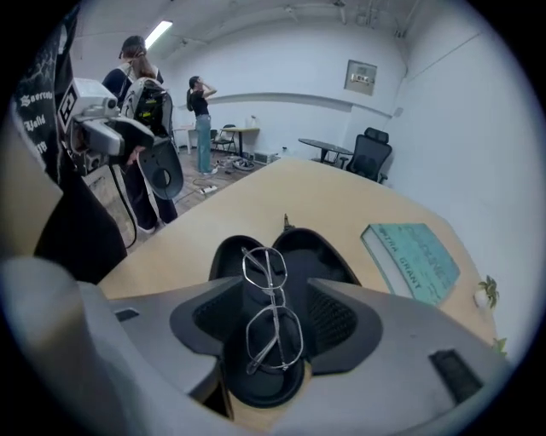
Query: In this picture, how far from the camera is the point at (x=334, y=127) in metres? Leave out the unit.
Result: 1.87
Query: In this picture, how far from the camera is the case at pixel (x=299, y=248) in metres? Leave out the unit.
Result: 0.18
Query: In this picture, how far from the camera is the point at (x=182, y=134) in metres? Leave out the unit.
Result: 3.41
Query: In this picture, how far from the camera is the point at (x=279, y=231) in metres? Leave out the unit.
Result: 0.22
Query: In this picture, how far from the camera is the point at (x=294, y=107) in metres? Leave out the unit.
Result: 1.96
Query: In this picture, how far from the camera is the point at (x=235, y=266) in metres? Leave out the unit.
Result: 0.14
